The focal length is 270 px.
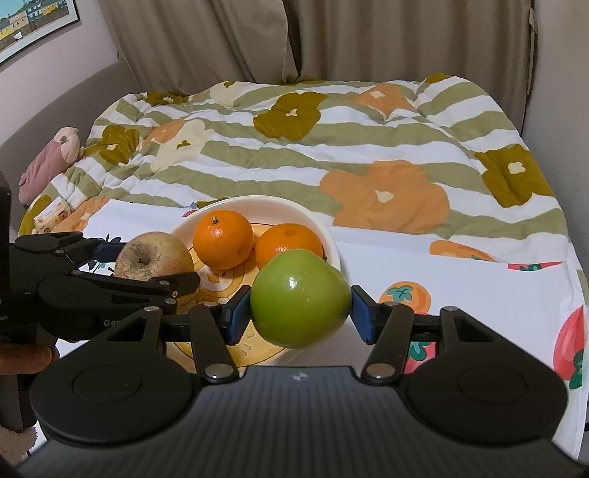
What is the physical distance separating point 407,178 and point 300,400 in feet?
1.94

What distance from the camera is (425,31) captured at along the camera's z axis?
2.651 ft

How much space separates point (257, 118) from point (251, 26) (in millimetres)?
452

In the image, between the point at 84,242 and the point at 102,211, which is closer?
the point at 84,242

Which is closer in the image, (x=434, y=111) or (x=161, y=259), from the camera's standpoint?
(x=161, y=259)

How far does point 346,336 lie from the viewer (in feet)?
0.69

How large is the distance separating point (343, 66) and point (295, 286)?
119.7 centimetres

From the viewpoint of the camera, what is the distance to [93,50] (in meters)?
1.02

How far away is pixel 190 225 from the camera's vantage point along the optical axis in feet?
0.96

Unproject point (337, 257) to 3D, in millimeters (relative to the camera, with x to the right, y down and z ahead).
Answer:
(33, 26, 226)

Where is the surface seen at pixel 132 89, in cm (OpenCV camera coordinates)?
(-101.2, -83.8, 130.0)

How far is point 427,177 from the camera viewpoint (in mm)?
555

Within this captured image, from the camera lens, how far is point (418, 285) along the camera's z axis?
0.23 metres

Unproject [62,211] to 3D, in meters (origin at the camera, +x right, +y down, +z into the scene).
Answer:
(-0.841, -0.053, 0.711)

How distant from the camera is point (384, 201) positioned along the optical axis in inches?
21.50

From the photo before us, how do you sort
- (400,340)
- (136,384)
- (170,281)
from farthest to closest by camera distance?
(170,281) > (400,340) > (136,384)

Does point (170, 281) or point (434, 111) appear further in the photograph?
point (434, 111)

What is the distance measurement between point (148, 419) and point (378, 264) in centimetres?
24.1

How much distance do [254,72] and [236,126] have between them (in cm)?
42.3

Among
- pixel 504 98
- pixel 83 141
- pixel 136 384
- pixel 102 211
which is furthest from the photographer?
pixel 83 141

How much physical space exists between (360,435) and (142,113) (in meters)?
1.47

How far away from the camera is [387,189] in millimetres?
566

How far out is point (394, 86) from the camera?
0.91 meters
